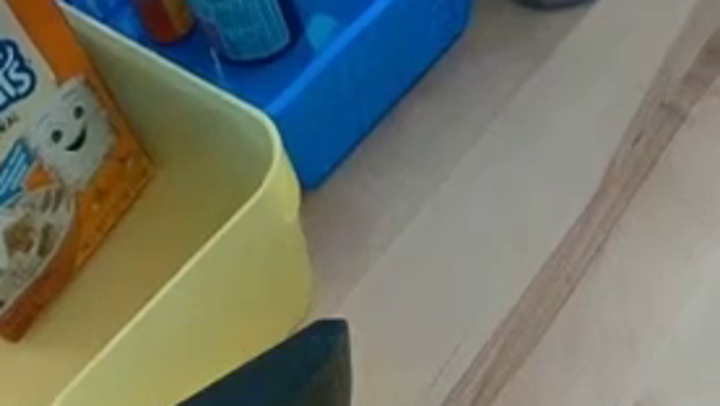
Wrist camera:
Is the distance from the camera to the surface at (x=671, y=264) greater than the distance to the surface at (x=619, y=19)? Write 1 for yes and 0 for no.
0
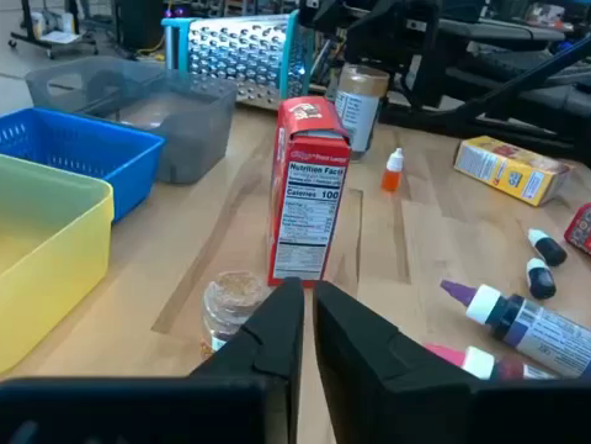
Is the distance from the camera to the surface at (x=104, y=297) greater than the distance to the surface at (x=287, y=345)? Write 1 for yes and 0 for no.
1
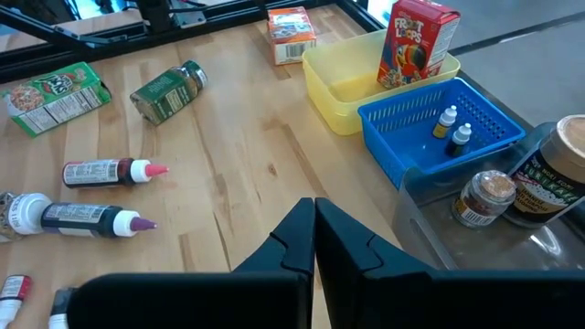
Is the distance from the camera to the surface at (x=543, y=238) greater than the distance to the surface at (x=471, y=16)? Write 1 for yes and 0 for no.
0
